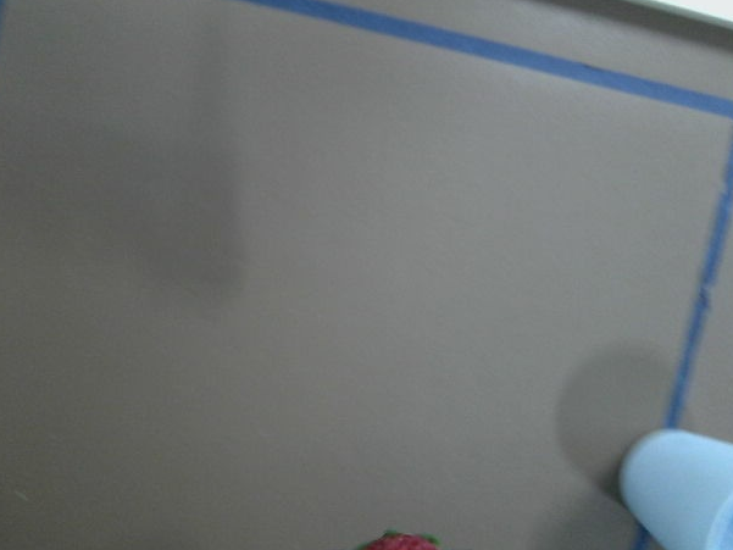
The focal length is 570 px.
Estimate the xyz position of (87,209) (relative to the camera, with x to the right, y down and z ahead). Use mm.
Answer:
(-136, -32, 275)

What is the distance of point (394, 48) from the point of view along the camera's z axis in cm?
29.3

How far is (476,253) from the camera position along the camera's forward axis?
1.006ft

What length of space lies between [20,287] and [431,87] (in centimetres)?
22.8

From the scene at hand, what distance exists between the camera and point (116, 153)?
0.904 ft

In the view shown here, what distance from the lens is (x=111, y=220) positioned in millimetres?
277

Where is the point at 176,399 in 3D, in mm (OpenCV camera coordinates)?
(-97, 64, 288)

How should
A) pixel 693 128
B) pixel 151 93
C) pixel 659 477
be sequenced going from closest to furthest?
pixel 151 93 < pixel 659 477 < pixel 693 128

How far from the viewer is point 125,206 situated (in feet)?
0.912

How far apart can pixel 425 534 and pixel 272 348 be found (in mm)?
134

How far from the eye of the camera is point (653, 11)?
0.312 m

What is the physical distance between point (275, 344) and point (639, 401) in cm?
21.0

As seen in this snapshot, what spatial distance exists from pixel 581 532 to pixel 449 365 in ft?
0.418

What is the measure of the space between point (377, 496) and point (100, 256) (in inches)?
7.51

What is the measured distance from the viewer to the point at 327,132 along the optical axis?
11.44 inches

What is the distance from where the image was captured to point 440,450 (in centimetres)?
31.1

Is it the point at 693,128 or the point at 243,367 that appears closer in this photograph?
the point at 243,367

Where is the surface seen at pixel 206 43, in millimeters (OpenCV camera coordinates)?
(-78, -113, 277)

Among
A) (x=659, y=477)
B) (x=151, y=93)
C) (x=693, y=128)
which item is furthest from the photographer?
(x=693, y=128)

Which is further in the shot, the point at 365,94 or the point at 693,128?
the point at 693,128

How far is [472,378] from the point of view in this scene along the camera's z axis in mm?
311

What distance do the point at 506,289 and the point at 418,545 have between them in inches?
7.35
